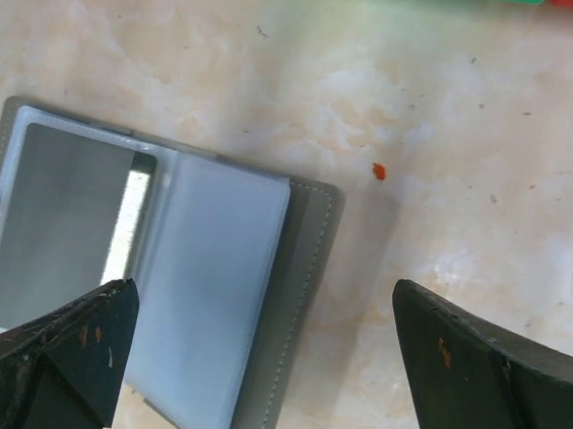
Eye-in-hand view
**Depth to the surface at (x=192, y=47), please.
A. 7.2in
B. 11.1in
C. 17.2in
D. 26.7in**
A

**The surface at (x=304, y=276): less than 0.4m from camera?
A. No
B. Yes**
B

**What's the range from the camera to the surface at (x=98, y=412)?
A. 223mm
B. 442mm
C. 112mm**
C

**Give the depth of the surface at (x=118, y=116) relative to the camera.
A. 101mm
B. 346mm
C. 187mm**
C

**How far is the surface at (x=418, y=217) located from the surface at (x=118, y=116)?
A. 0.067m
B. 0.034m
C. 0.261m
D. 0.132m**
D

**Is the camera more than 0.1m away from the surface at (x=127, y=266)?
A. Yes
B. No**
A

